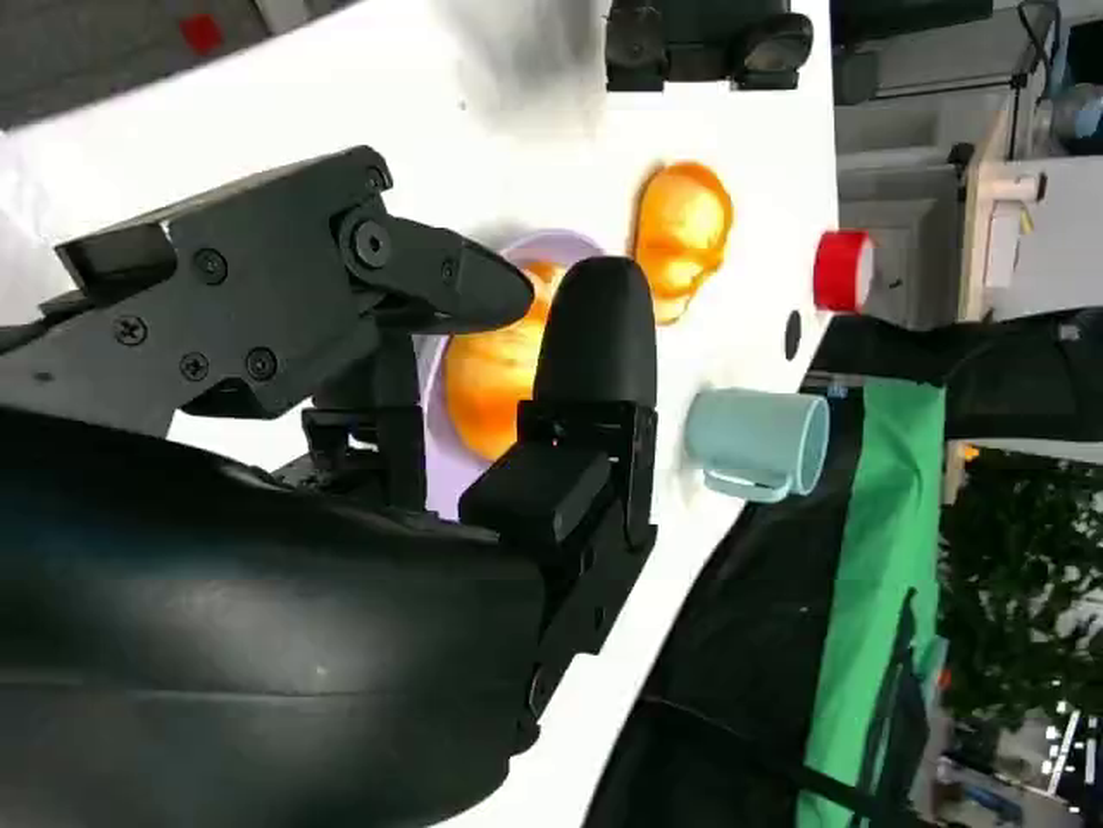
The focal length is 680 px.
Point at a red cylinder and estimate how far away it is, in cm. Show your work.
Position in the image: (843, 269)
Opposite edges: (843, 230), (843, 311)
Size in the image = 311 - 230 = 81 px
Physical size ≈ 9.5 cm
Distance from the camera = focal length * physical size / size in the image = 680 * 9.5 / 81 = 79.8 cm
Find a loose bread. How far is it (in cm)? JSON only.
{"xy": [681, 233], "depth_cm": 42.5}
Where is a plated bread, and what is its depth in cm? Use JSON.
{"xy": [492, 370], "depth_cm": 29.3}
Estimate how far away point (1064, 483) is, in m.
4.000
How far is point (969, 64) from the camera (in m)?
2.235
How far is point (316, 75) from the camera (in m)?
0.235
